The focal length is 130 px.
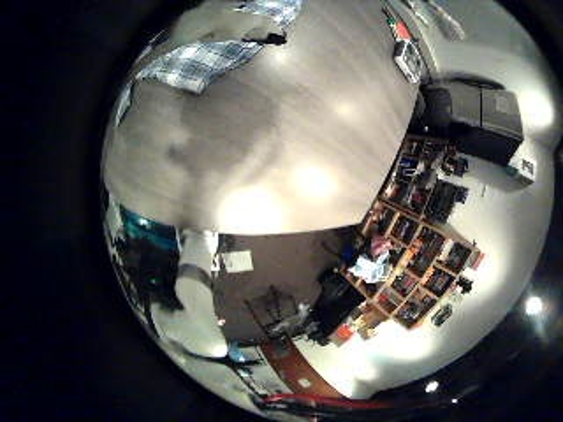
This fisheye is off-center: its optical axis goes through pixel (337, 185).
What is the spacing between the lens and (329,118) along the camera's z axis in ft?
1.016

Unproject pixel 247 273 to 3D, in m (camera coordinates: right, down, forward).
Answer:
(-0.996, 0.966, 1.097)

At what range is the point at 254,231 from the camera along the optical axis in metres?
0.279

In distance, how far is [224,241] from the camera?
63.4 centimetres

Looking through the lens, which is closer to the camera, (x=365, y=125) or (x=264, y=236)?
(x=365, y=125)

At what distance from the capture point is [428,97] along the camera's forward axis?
102.2 centimetres

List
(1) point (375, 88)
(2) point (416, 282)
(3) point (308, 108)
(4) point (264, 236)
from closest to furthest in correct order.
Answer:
(3) point (308, 108) → (1) point (375, 88) → (4) point (264, 236) → (2) point (416, 282)

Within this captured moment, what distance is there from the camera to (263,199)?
27.3cm

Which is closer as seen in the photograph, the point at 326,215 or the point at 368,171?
the point at 326,215

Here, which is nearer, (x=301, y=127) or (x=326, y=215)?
(x=301, y=127)

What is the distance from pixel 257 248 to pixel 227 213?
1.206 m

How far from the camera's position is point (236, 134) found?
20.0 cm

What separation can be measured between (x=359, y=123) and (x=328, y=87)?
0.145 meters

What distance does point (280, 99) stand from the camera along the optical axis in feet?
0.741

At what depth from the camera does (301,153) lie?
297 mm

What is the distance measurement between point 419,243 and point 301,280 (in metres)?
1.751

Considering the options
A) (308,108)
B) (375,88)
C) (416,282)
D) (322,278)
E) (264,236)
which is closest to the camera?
(308,108)

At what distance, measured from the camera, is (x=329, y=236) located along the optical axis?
1716 mm

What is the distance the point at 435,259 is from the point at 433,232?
373 mm

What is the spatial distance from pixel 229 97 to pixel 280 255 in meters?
1.559

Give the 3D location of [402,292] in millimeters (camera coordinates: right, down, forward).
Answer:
(944, 1568, 1466)

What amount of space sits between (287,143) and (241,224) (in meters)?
0.213

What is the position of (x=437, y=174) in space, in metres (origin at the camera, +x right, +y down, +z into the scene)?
(1.315, -0.144, 1.483)
